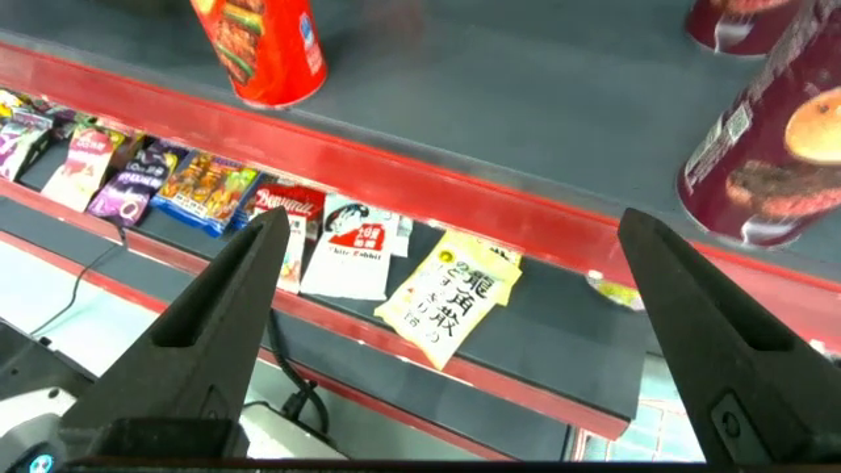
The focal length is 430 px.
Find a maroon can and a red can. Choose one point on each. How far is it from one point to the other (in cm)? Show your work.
Maroon can: pixel (760, 172), depth ~ 18.5 cm
Red can: pixel (260, 30), depth ~ 23.6 cm
Gap in the image plane ~ 24.9 cm
Depth gap = 23.6 - 18.5 = 5.1 cm
Straight-line distance = sqrt(gap in the image plane**2 + depth gap**2) = sqrt(24.9**2 + 5.1**2) = 25.4 cm
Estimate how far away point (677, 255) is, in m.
0.099
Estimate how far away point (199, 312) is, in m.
0.085
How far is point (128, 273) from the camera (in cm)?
117.2
